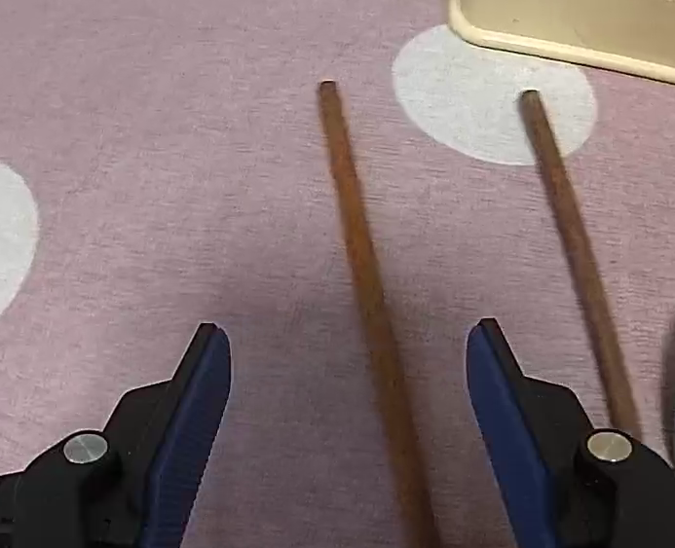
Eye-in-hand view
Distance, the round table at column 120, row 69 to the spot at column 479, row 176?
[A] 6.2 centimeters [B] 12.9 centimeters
B
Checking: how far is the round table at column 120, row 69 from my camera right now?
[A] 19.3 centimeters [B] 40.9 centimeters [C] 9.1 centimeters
A
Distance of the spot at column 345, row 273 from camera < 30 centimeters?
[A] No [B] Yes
B
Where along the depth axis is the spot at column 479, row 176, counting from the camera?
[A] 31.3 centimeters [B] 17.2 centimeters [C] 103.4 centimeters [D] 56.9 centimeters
B
